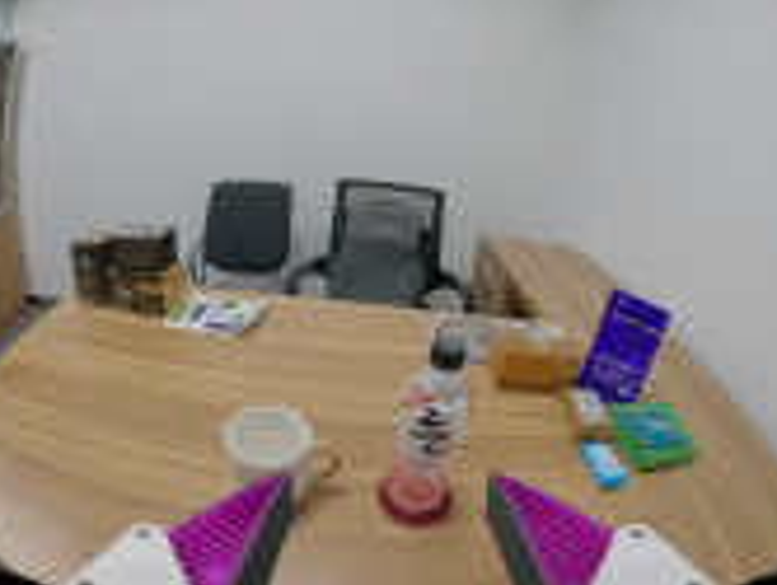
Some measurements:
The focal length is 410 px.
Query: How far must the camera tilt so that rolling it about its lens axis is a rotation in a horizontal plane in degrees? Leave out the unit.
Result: 67
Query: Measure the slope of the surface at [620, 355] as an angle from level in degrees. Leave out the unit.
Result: 82
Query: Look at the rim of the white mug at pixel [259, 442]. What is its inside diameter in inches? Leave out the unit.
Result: 3.3
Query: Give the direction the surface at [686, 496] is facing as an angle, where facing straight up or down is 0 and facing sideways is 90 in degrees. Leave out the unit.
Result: 0
